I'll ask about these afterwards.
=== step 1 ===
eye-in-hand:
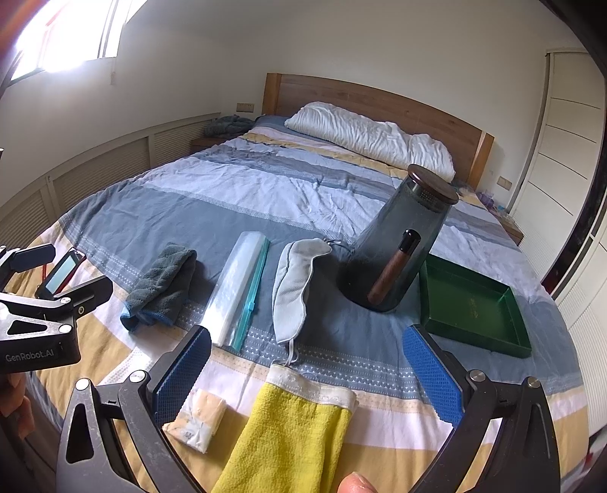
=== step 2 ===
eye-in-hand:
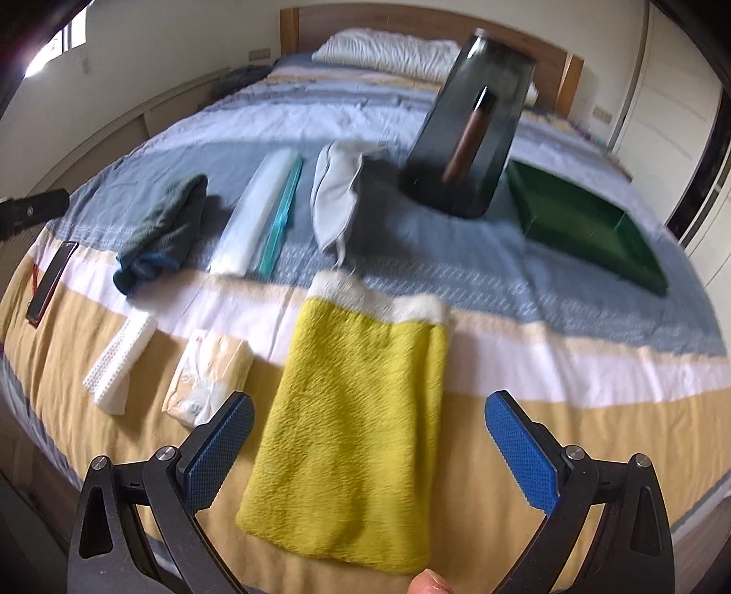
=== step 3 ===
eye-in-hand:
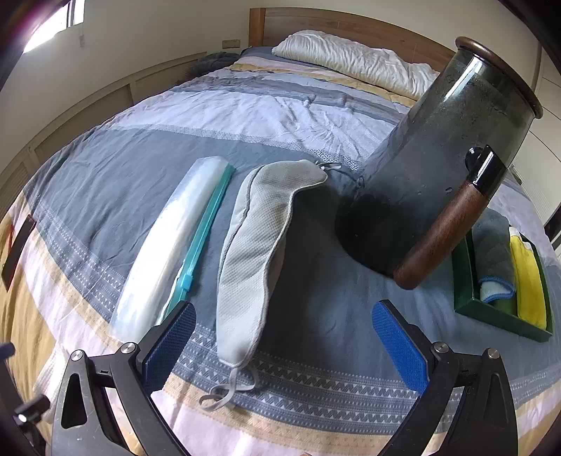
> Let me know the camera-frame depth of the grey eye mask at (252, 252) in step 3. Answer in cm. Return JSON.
{"answer_cm": 15.7}
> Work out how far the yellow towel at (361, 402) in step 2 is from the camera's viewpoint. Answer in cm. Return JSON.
{"answer_cm": 14.7}
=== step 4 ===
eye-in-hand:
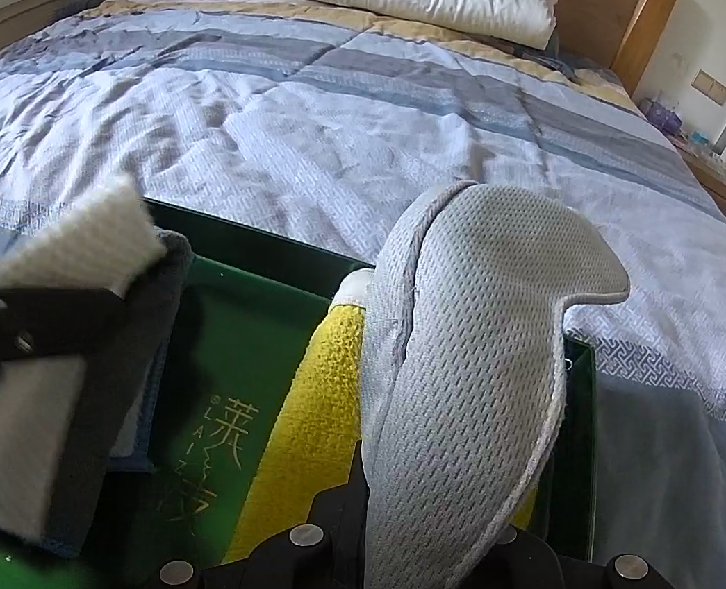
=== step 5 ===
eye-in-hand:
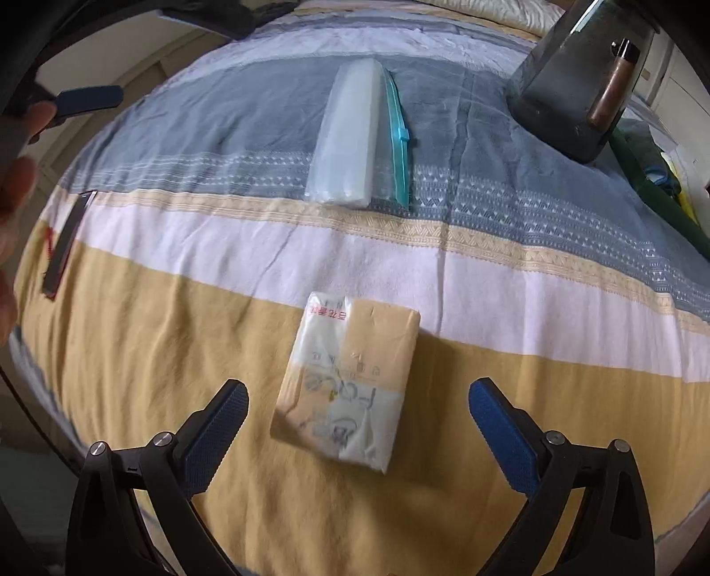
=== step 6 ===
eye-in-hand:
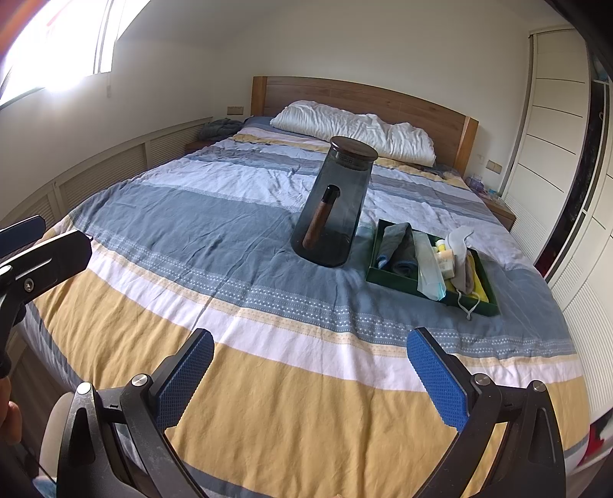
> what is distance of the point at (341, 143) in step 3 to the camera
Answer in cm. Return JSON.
{"answer_cm": 33.2}
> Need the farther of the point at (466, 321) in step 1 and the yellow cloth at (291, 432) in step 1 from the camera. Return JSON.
{"answer": "point at (466, 321) in step 1"}
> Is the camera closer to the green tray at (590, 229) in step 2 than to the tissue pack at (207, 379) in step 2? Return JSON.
{"answer": false}
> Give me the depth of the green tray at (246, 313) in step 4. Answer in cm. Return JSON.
{"answer_cm": 20.0}
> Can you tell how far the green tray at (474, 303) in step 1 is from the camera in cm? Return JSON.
{"answer_cm": 37.7}
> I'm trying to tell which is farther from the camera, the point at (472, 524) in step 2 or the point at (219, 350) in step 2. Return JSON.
{"answer": "point at (219, 350) in step 2"}
